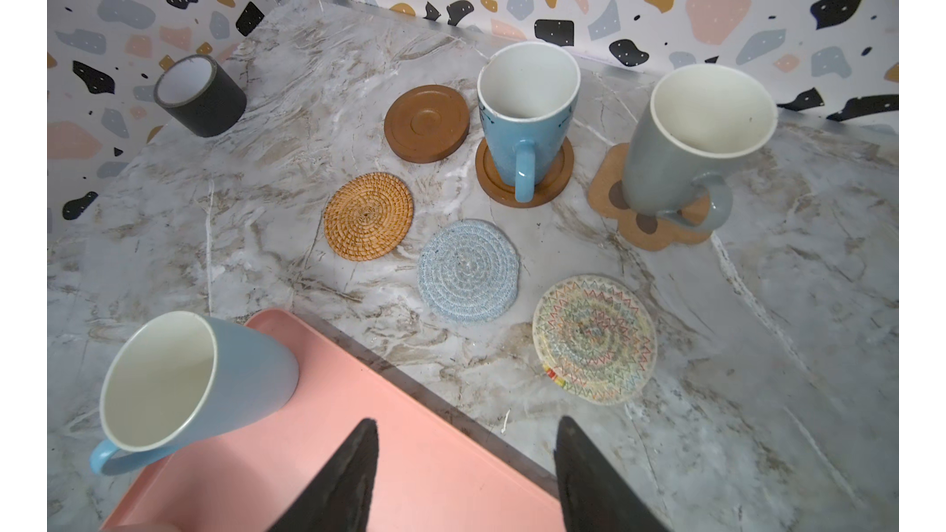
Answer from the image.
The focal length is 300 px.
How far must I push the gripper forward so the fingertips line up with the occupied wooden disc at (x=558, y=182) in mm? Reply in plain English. Close to 259 millimetres.
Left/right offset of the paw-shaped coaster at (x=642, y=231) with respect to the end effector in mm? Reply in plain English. Best guess: 176 millimetres right.
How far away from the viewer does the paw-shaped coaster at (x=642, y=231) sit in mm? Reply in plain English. 294 millimetres or so.
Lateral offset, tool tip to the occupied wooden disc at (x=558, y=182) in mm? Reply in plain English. 102 millimetres right or so.
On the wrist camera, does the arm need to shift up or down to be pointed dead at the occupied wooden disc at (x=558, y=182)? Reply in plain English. Go up.
